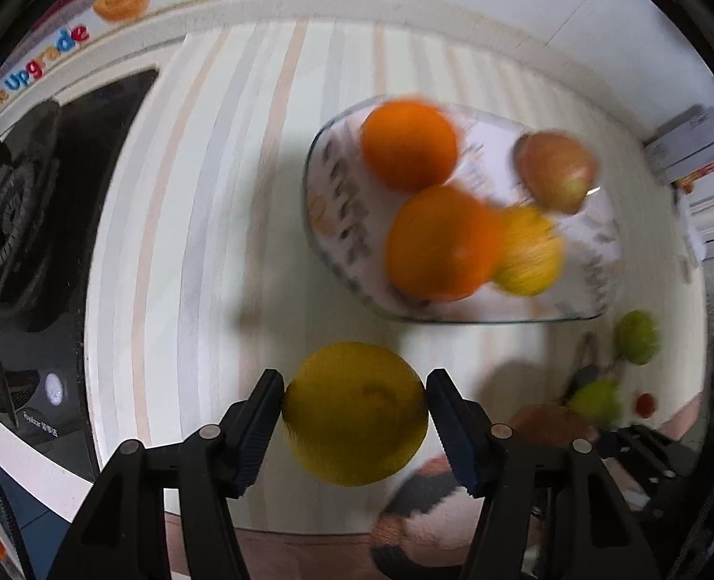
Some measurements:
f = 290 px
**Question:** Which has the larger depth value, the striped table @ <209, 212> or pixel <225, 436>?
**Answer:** The striped table @ <209, 212>.

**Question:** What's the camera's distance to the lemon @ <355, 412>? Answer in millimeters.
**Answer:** 90 mm.

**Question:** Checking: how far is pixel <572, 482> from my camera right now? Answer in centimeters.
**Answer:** 4.8 cm.

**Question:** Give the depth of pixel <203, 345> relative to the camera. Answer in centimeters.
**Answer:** 16.8 cm.

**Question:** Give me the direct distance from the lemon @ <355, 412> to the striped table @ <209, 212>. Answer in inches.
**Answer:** 6.5 in.

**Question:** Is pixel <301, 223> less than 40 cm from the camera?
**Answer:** Yes.

